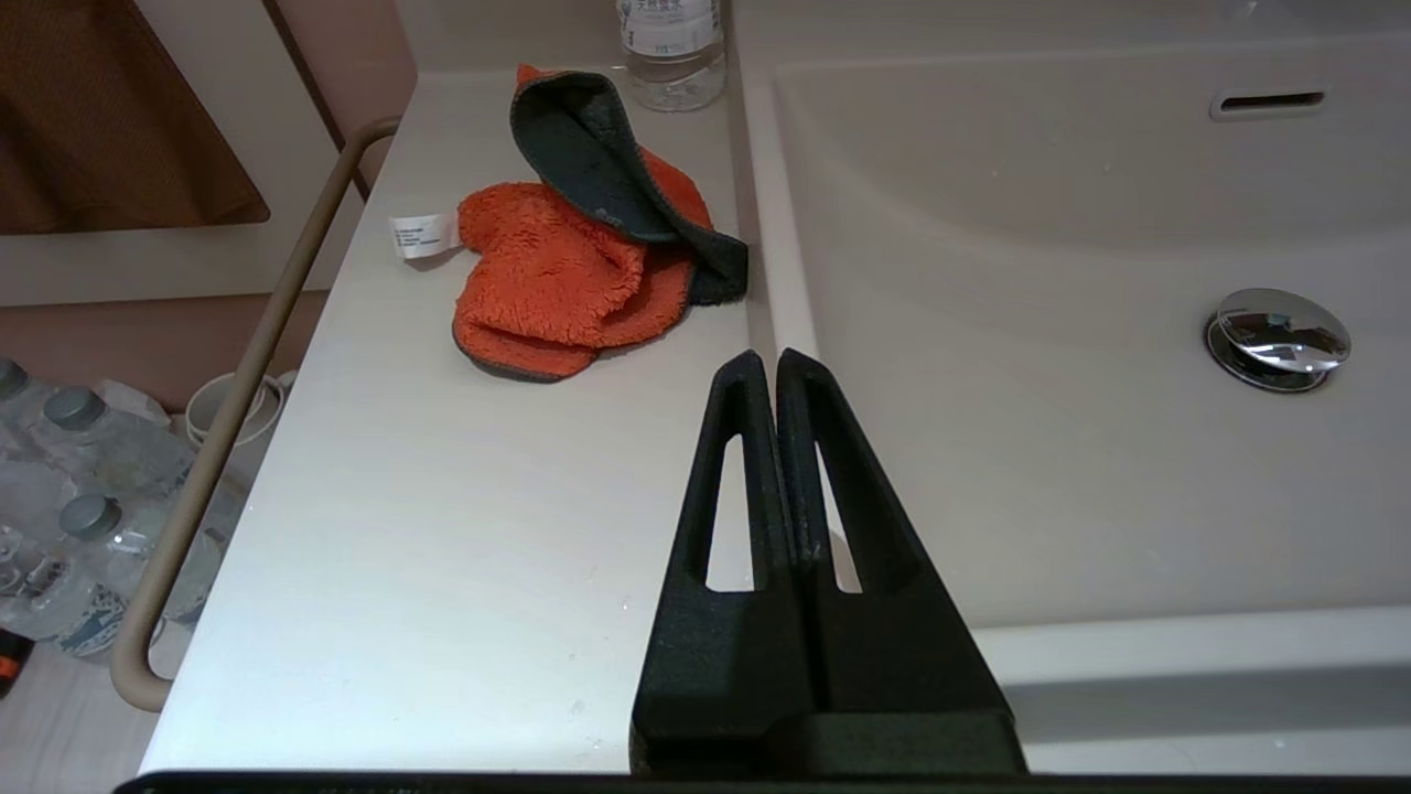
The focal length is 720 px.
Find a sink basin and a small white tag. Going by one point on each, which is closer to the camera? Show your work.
Sink basin: at (1026, 200), depth: about 44.7 cm
Small white tag: at (423, 233), depth: about 37.2 cm
Comparison: 37.2 < 44.7
Closer: small white tag
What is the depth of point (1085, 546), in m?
0.328
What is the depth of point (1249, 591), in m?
0.317
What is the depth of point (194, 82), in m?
0.513
